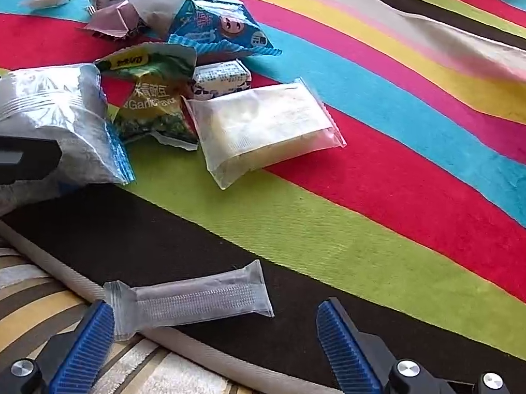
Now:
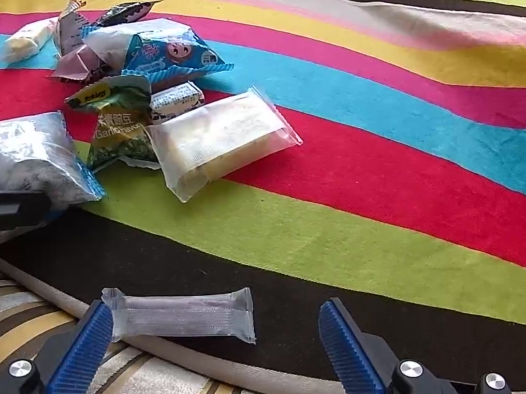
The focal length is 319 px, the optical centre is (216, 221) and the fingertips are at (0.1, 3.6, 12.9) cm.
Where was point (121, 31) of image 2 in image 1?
out of view
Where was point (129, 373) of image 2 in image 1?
[148, 371]
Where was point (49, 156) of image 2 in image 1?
[74, 123]
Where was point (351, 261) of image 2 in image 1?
[379, 275]
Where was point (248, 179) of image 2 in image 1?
[289, 175]
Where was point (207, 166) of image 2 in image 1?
[253, 154]
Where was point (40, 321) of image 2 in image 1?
[49, 302]
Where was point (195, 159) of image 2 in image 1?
[241, 145]
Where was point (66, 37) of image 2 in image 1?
out of view
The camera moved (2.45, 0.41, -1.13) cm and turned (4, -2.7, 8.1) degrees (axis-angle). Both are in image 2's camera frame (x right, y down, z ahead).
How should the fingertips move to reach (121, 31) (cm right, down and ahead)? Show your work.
Same point in image 1: out of view, so can't triangulate
Estimated depth ≈ 17.3 cm
Right of the camera ≈ -6.1 cm
Down from the camera ≈ -12.3 cm
From the fingertips = (right, down, depth) − fingertips = (-6.1, -12.3, 17.3) − (0.1, 3.6, 12.9) = (-6.2, -15.9, 4.4) cm
Between the fingers? no
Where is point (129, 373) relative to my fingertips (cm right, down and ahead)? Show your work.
Same point in image 1: (148, 371)
Lens distortion: too large to triangulate
Estimated depth ≈ 11.8 cm
Right of the camera ≈ -3.6 cm
Down from the camera ≈ 6.3 cm
From the fingertips = (right, down, depth) − fingertips = (-3.6, 6.3, 11.8) − (0.1, 3.6, 12.9) = (-3.7, 2.7, -1.1) cm
Between the fingers? no
